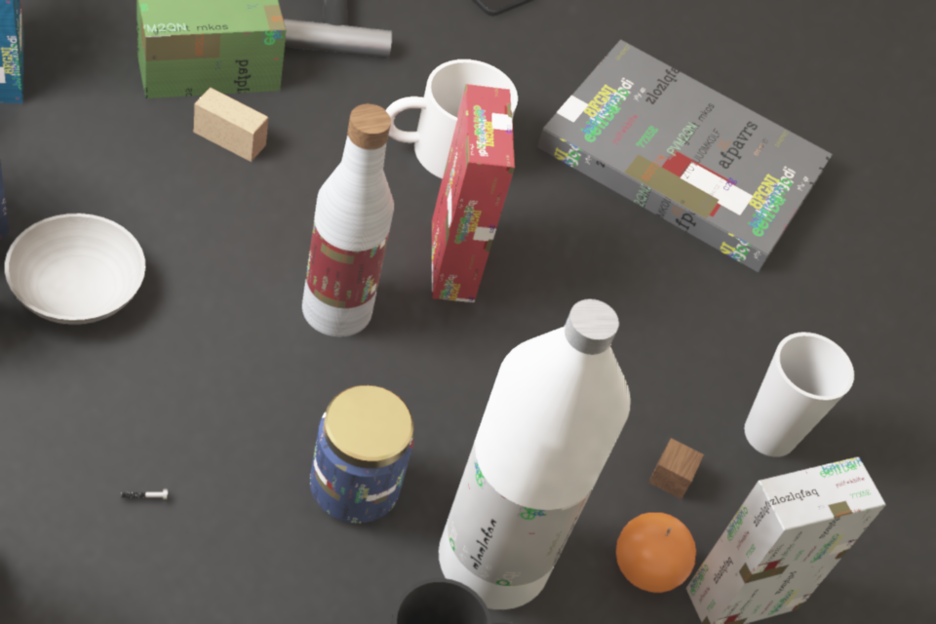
The distance between the lens and the spot at pixel (269, 1) is 1.3 metres.
Of the spot at pixel (653, 58) and the box at pixel (784, 542), the one sitting further away is the spot at pixel (653, 58).
From the lens, the block at pixel (676, 468) is about 1.1 metres away.
Seen from the camera, the hammer at pixel (337, 34) lies at a depth of 1.4 metres.
The Euclidean distance from the hammer at pixel (337, 34) to the block at pixel (676, 468) measures 0.6 metres.
The distance between the lens and the spot at pixel (749, 202) is 1.3 metres.
